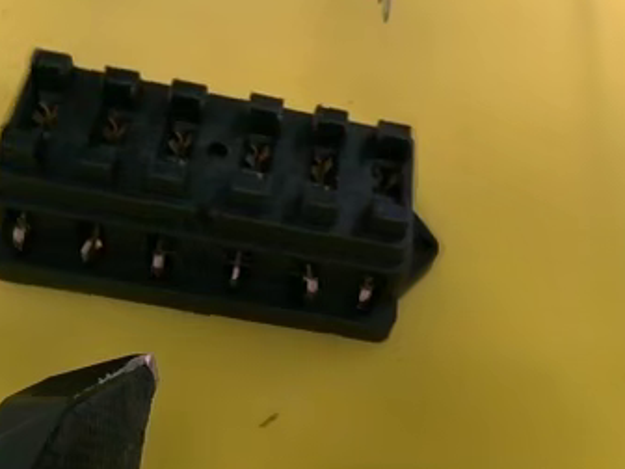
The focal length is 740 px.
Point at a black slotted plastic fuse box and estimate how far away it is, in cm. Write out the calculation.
Position in the image: (186, 196)
Endpoints: (186, 307), (223, 98)
Size in the image = sqrt((223 - 186)**2 + (307 - 98)**2) = 212 px
True size ~ 4.8 cm
Distance = focal length * true size / size in the image = 740 * 4.8 / 212 = 16.8 cm
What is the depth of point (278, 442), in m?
0.159
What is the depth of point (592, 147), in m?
0.218
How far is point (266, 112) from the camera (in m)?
0.164
